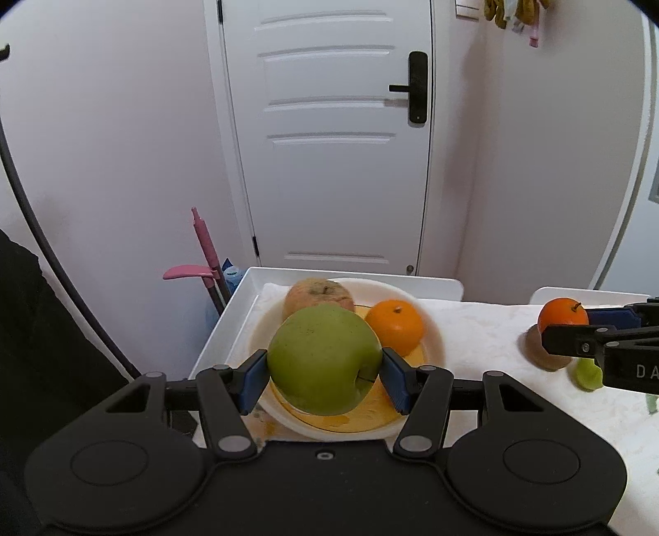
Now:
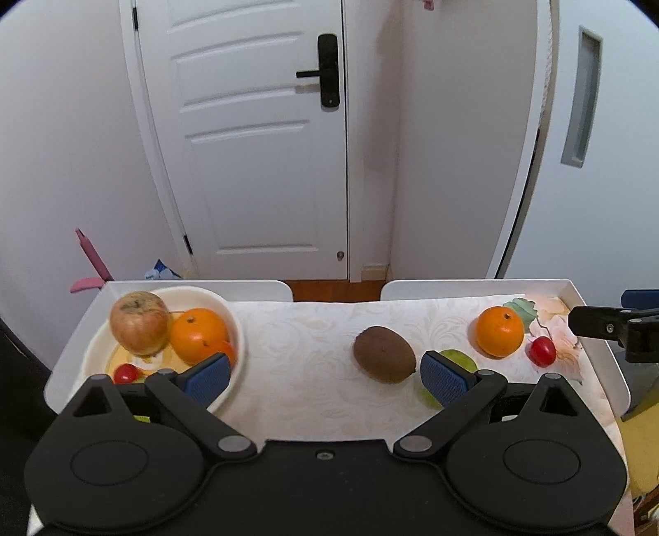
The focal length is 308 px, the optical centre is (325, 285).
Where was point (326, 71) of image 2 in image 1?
[416, 88]
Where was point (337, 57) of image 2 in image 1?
[426, 76]
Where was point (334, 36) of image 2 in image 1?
[425, 55]
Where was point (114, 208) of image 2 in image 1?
[191, 200]
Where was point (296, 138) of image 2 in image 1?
[381, 151]
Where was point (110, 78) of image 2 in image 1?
[194, 68]
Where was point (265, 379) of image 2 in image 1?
[456, 371]
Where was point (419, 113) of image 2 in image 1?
[508, 139]
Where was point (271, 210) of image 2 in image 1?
[348, 220]
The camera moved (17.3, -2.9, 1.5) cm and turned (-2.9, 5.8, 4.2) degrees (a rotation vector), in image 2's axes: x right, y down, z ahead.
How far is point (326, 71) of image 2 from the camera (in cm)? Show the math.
Match in image 1: (416, 88)
Lens distortion: too large to triangulate
Depth by eye: about 85.7 cm
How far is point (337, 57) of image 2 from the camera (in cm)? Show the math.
Match in image 1: (426, 76)
Lens distortion: too large to triangulate
Depth by eye: about 82.2 cm
